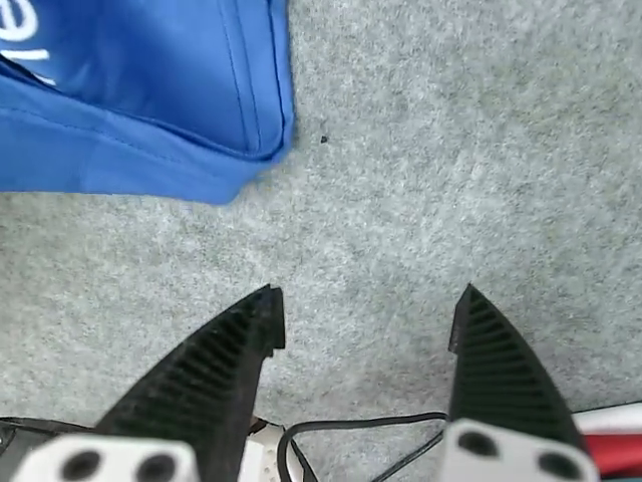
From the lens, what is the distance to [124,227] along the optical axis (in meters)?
0.215

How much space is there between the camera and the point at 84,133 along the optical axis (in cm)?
18.4

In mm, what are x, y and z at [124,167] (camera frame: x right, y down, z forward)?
(-80, -29, 193)

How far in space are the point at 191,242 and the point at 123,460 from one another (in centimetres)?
15.0

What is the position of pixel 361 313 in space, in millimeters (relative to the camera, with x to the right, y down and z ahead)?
(24, 40, 230)

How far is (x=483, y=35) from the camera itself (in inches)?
6.38

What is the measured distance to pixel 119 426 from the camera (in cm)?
8.1

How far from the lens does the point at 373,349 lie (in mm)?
243

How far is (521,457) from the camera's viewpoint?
0.072 meters

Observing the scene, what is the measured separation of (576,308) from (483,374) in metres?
0.161

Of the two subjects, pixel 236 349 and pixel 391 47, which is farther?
pixel 391 47

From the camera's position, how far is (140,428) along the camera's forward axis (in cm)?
8.2

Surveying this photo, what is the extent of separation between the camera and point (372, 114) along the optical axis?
0.179 m

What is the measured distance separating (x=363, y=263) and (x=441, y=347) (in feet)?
0.223

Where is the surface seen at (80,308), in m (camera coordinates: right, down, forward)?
(-0.124, 0.039, 0.243)

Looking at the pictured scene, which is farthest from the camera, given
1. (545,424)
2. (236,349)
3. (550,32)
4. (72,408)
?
(72,408)

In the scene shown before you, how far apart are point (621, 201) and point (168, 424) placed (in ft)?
0.643

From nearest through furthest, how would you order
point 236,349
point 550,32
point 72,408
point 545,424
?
point 545,424
point 236,349
point 550,32
point 72,408

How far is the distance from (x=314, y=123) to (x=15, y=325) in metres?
0.203

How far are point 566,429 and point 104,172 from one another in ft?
0.613

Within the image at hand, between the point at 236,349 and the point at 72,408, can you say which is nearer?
the point at 236,349

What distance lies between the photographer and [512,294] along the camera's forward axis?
8.69 inches

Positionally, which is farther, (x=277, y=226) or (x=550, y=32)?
(x=277, y=226)
